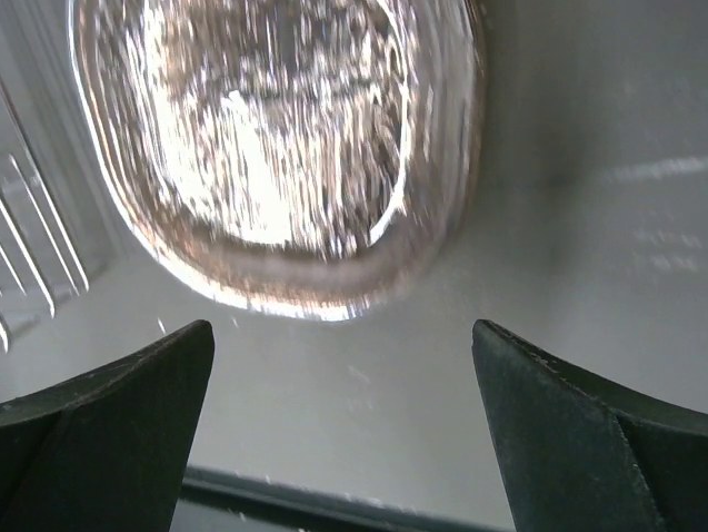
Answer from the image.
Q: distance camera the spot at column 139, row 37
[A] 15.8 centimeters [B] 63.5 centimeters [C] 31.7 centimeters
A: A
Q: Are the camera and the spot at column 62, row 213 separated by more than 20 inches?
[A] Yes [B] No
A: B
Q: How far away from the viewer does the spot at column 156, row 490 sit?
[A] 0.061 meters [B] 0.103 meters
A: B
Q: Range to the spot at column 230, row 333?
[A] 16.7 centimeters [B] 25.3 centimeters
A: B
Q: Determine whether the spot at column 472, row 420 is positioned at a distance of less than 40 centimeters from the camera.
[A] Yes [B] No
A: A
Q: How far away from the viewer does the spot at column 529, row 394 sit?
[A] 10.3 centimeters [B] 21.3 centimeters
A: A
